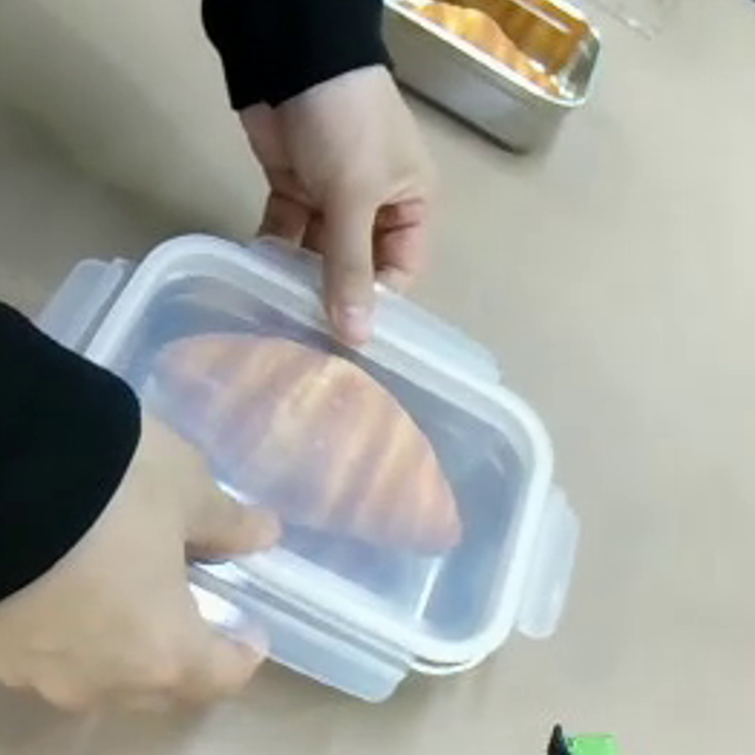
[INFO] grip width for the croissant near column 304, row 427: 3 inches
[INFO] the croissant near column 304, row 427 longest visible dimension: 5 inches
